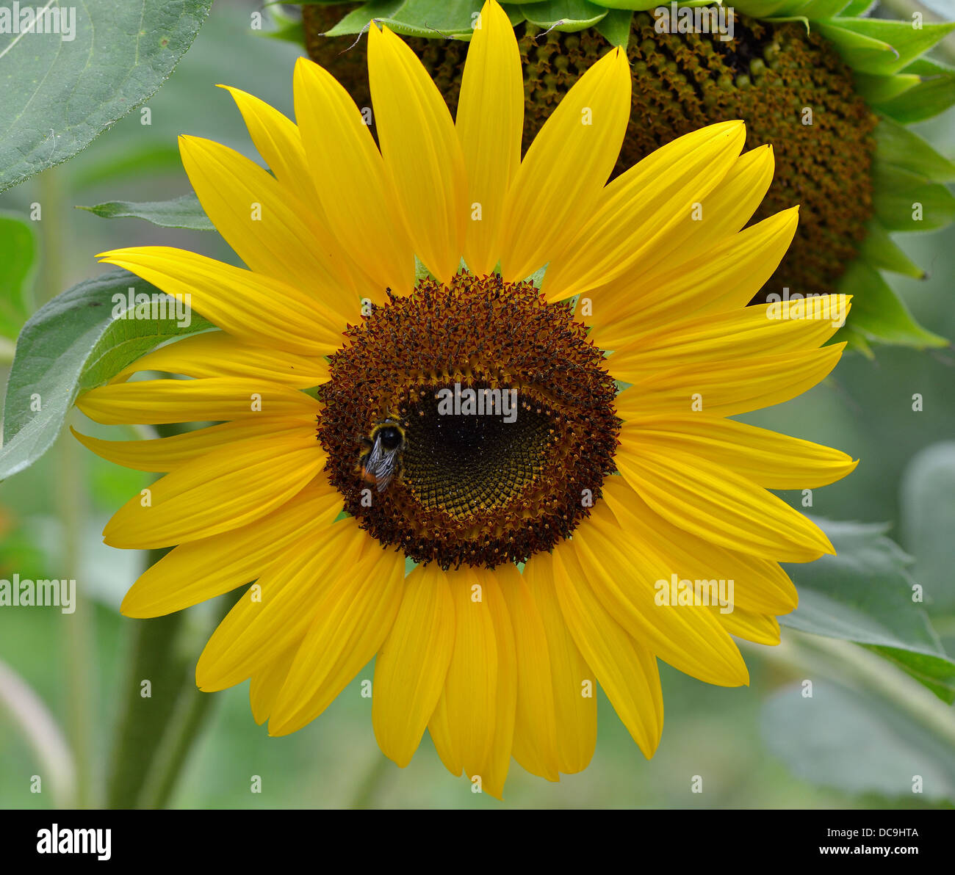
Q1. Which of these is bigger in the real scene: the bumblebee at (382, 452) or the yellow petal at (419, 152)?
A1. the yellow petal

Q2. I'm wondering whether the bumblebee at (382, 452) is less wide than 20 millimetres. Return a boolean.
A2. true

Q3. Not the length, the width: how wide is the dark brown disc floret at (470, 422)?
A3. about 62 millimetres

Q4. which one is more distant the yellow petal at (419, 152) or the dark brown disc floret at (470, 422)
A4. the dark brown disc floret

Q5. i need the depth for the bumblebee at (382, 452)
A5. about 301 millimetres

